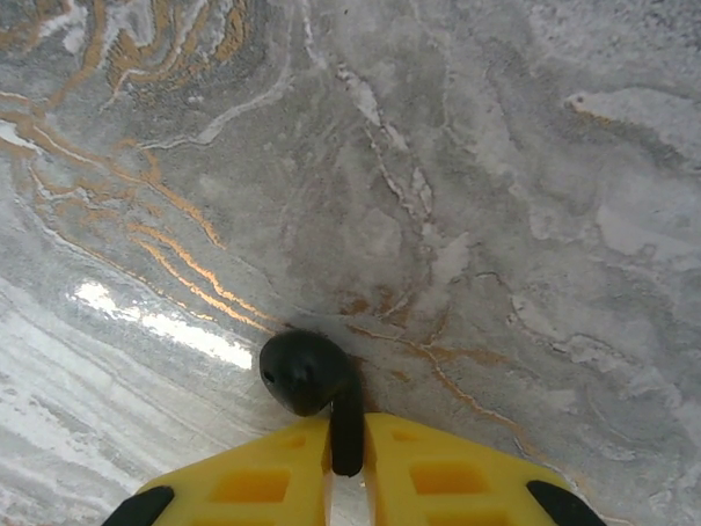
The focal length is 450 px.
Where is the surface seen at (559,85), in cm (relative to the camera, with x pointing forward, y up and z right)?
(7.4, 2.9, 3.4)

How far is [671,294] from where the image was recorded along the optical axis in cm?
8.2

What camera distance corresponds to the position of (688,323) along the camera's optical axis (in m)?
0.08

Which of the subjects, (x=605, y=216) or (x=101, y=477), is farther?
(x=101, y=477)

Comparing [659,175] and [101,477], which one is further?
[101,477]

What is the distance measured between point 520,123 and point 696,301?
46 millimetres

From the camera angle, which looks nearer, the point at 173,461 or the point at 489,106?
the point at 489,106

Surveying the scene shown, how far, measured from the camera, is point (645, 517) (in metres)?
0.09

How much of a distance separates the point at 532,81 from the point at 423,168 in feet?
0.07

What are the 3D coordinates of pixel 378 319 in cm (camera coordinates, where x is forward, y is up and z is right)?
(8.7, -1.1, 0.5)

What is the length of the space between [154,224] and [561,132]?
7.4cm

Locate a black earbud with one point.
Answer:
(306,371)

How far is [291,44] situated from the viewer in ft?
0.25

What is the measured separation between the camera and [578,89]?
0.07 m

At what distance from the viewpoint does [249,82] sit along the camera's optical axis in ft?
0.25

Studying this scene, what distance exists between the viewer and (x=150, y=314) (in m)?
0.09

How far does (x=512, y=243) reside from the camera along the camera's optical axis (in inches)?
3.21

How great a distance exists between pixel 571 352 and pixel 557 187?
0.104 ft
